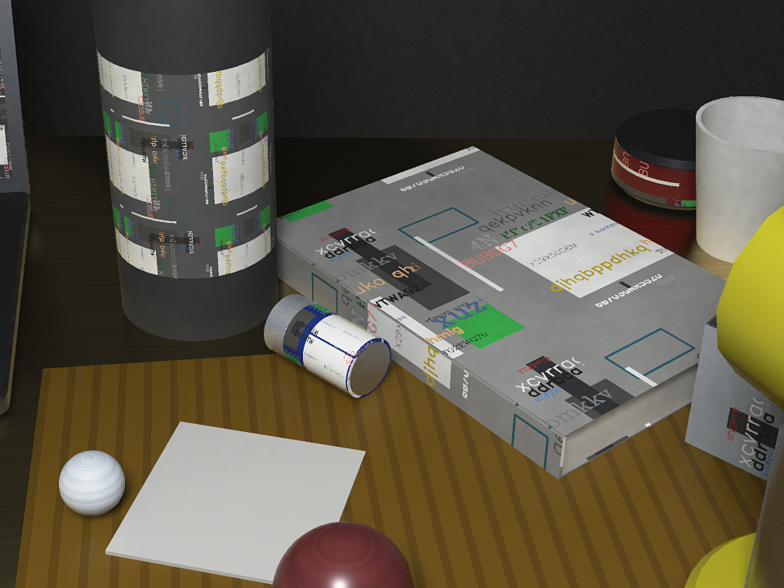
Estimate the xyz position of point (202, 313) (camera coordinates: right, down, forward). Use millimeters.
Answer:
(-101, 10, 728)

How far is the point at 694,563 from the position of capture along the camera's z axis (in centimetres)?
60.1

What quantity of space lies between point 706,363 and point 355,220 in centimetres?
24.3

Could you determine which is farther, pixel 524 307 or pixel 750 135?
pixel 750 135

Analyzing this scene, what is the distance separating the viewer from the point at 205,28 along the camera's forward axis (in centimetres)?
64.4

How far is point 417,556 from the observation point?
23.66 inches

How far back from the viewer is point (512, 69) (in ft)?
3.59

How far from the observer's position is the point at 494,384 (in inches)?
26.23

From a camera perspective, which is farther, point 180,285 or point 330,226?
point 330,226

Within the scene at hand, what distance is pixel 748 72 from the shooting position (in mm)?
1102

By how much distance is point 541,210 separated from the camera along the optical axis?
2.671ft

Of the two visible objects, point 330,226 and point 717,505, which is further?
point 330,226

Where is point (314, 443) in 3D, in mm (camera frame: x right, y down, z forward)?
(-38, 73, 662)

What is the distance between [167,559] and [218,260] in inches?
7.06

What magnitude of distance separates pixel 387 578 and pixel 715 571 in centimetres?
13.4

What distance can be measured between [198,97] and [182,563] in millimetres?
223

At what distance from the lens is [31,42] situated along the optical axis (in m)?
1.07
